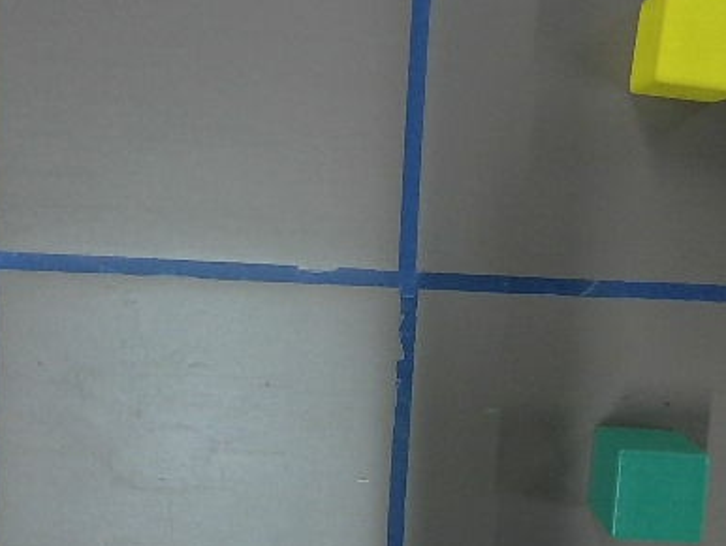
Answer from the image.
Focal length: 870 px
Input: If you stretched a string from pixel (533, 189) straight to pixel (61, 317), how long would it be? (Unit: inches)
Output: 10.8 inches
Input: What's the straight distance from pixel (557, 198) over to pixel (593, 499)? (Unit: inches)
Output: 6.8 inches
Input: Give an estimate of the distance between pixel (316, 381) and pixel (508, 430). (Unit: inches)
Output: 4.5 inches
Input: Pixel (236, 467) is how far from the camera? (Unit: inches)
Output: 19.8 inches
